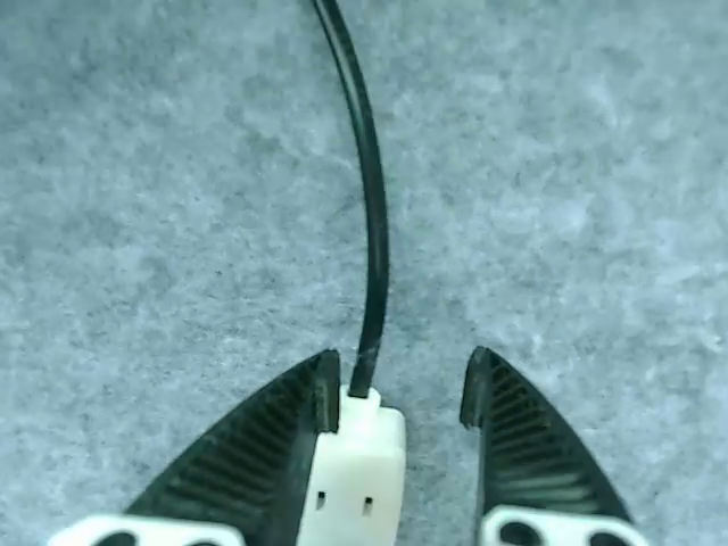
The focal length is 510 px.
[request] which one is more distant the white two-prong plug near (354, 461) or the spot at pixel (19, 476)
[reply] The spot at pixel (19, 476)
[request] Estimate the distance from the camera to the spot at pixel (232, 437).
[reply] Roughly 9.5 cm
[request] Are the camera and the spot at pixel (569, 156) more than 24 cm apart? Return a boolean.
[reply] False
